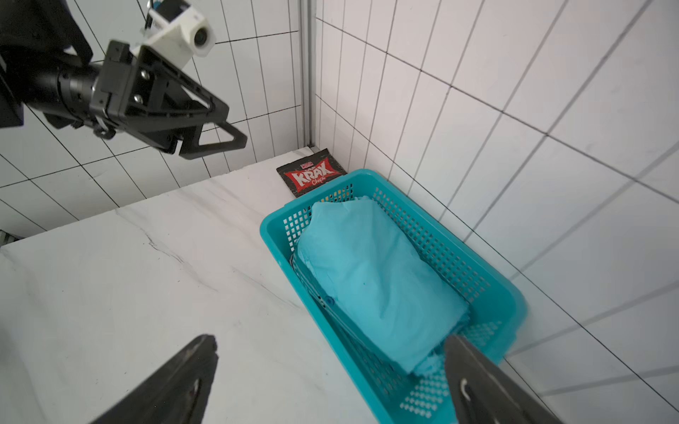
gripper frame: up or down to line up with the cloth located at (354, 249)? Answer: For pointing at the cloth located at (354, 249), the required vertical shift in the tool frame is down.
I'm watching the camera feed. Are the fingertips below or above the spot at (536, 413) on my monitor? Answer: In the image, the fingertips are above the spot at (536, 413).
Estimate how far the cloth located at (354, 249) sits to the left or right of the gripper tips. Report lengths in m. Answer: 0.033 m to the right to line up with the cloth.
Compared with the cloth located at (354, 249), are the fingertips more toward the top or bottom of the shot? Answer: The fingertips are nearer the bottom of the shot than the cloth located at (354, 249).
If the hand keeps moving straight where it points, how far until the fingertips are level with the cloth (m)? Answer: Still 0.247 m.
